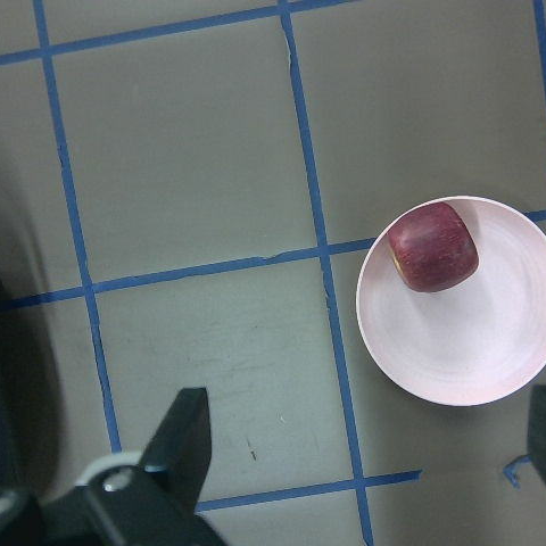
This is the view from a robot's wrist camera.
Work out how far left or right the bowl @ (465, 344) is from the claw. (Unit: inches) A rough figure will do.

Right: 4 in

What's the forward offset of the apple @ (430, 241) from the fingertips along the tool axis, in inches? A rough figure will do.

11 in

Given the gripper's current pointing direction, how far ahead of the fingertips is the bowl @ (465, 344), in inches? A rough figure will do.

14 in

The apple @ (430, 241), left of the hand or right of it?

Right

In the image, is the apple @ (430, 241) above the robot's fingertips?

Yes

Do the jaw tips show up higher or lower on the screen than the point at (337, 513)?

Higher

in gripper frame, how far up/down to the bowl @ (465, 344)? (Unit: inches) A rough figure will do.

Down: 4 in

